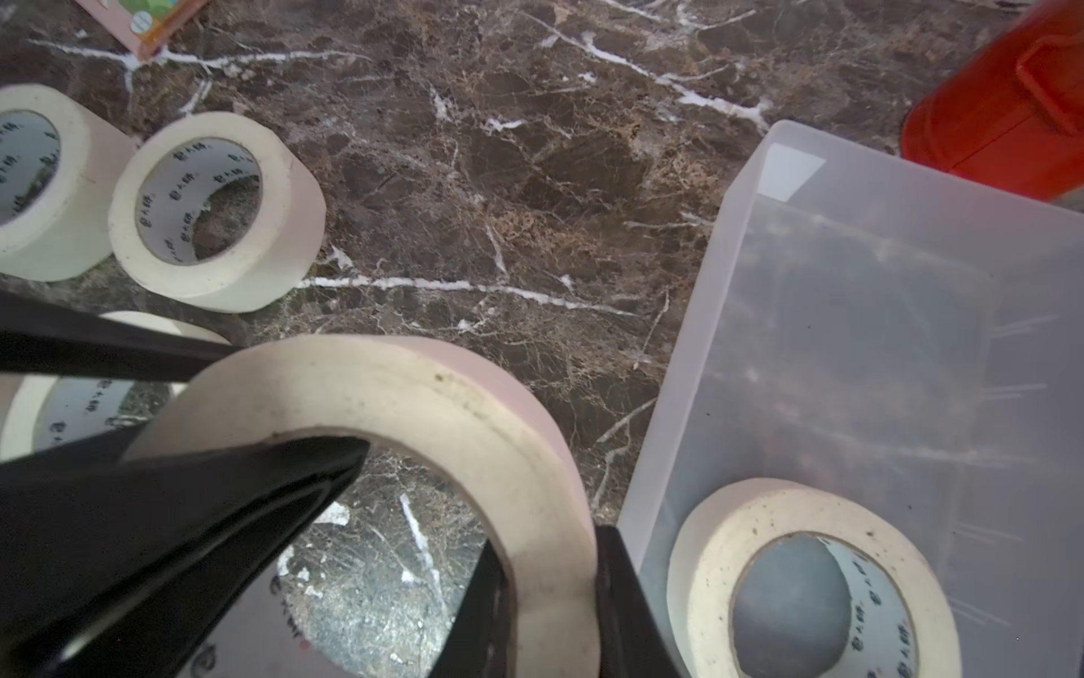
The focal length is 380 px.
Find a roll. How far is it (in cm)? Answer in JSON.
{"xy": [212, 149], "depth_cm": 24.6}
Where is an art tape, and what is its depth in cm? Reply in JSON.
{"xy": [905, 641], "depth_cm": 16.7}
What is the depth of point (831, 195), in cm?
22.5
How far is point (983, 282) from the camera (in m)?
0.229
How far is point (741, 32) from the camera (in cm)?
27.3
